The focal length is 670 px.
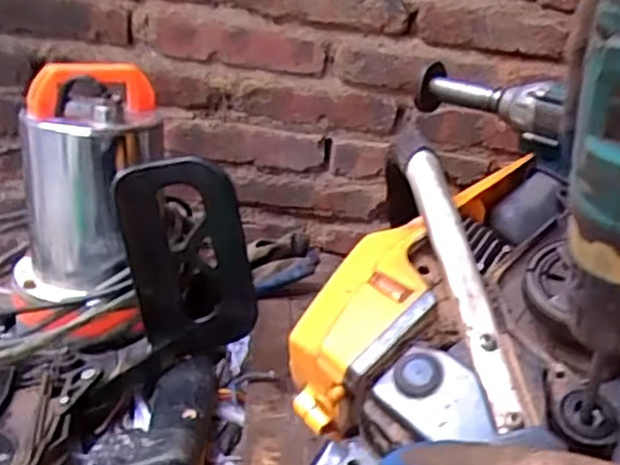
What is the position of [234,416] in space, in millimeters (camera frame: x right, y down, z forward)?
(-59, 144, 528)

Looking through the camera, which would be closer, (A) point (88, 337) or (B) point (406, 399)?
(B) point (406, 399)

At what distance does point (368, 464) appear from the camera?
1.219 ft

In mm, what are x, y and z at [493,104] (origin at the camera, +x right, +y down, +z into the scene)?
(182, -127, 659)

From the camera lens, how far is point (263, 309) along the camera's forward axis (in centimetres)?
66.8

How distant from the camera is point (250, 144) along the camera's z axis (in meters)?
0.960

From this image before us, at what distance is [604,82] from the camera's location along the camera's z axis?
0.212 m

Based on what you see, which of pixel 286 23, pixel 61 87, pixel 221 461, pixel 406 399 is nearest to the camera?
pixel 406 399

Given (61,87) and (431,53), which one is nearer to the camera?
(61,87)

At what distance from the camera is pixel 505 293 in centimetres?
41.2

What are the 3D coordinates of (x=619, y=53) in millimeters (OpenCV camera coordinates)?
(95, -55, 202)

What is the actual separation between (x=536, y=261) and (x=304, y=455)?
0.716 ft

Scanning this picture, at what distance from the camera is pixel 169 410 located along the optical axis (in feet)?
1.547

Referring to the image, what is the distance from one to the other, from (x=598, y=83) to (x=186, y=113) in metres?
0.786

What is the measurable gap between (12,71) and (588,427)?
86.8cm

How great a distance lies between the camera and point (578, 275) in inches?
10.73

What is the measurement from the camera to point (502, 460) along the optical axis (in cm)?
29.0

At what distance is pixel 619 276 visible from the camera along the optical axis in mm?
252

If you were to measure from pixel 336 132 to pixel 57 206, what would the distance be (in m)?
0.485

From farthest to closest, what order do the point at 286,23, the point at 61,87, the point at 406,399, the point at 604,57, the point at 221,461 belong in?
1. the point at 286,23
2. the point at 61,87
3. the point at 221,461
4. the point at 406,399
5. the point at 604,57

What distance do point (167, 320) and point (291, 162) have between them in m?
0.486

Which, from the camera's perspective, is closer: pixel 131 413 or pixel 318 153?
pixel 131 413

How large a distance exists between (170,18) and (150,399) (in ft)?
1.857
